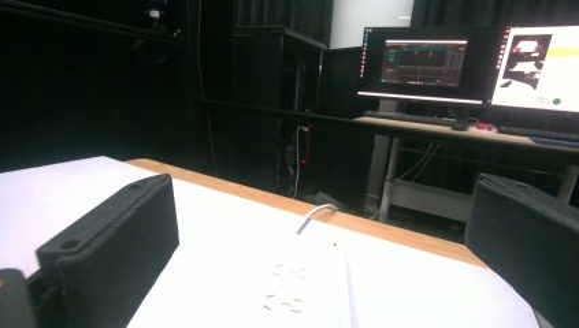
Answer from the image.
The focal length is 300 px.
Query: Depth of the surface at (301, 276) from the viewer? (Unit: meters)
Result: 0.278 m
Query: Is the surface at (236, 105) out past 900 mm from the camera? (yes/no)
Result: yes
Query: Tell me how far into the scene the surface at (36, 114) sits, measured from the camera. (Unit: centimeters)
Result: 105.8 cm
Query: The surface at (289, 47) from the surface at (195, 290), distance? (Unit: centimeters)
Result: 179.7 cm
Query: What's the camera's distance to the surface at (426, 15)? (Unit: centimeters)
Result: 185.0 cm
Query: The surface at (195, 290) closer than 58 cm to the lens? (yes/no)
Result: yes
